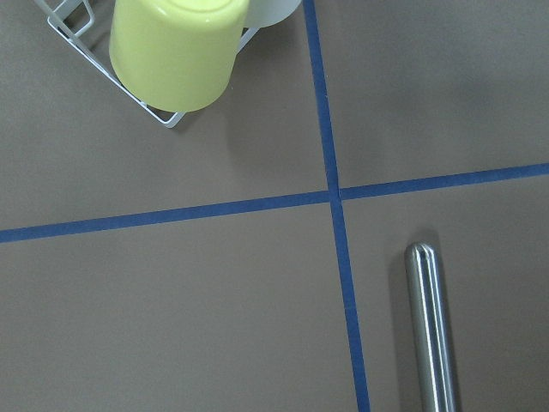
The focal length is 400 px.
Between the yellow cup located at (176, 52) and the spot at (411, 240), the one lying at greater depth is the spot at (411, 240).
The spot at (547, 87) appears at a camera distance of three hundred forty-three millimetres.
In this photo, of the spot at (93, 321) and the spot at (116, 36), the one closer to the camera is the spot at (116, 36).
